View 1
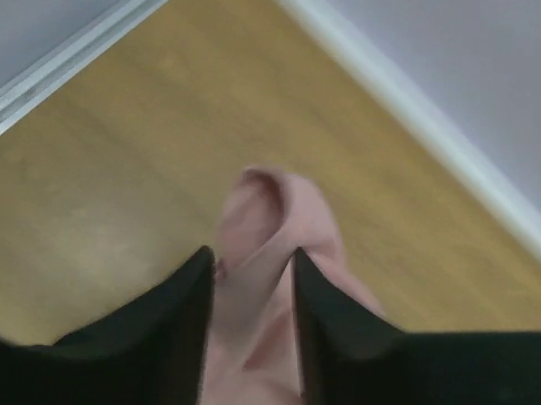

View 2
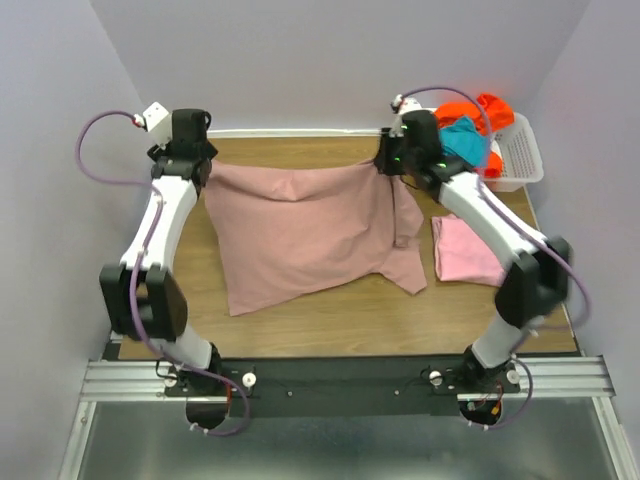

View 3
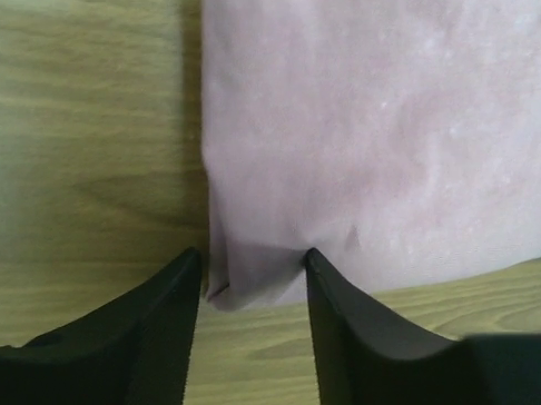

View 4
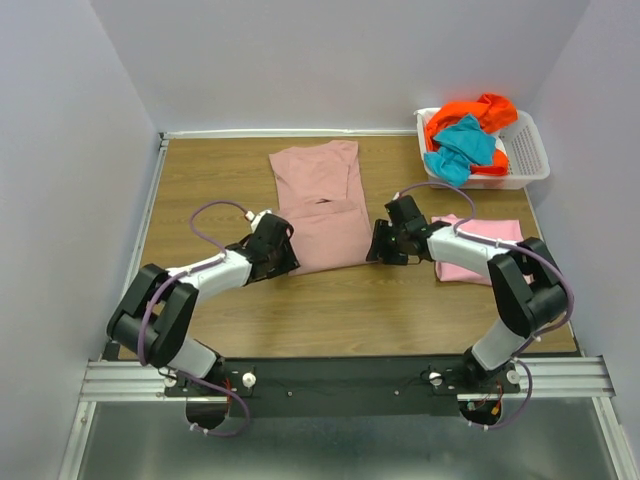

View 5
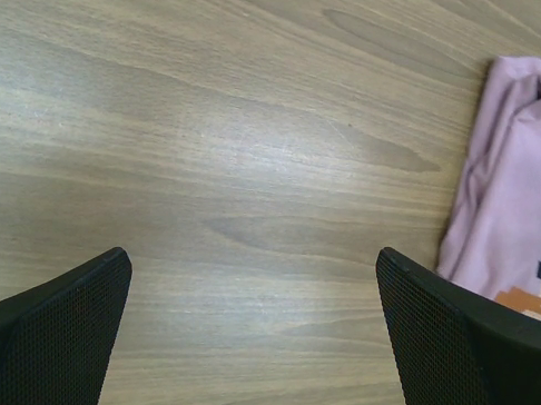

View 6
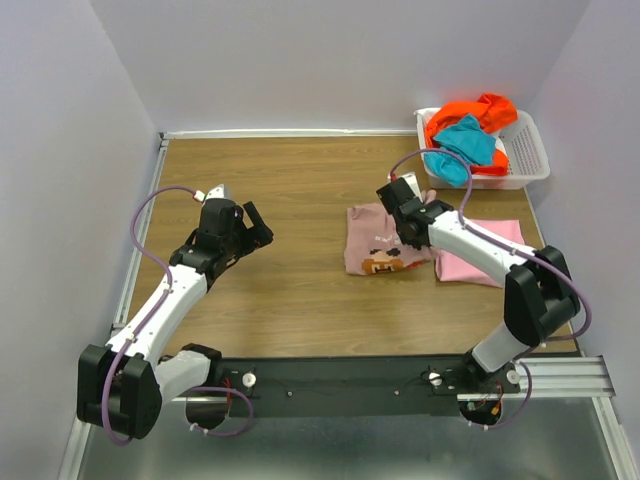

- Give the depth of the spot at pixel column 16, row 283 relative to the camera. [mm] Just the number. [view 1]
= 347
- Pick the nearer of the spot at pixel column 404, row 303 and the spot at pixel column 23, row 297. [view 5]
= spot at pixel column 23, row 297
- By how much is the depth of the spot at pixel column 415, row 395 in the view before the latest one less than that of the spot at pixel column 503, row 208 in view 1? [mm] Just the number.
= 414
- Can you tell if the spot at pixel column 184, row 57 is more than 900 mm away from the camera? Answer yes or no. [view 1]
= No
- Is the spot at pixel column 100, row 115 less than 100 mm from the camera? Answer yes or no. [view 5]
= No
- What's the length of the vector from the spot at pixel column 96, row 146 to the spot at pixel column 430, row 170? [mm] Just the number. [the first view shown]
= 358
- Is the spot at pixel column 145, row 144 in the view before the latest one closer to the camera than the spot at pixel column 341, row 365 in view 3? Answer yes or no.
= No
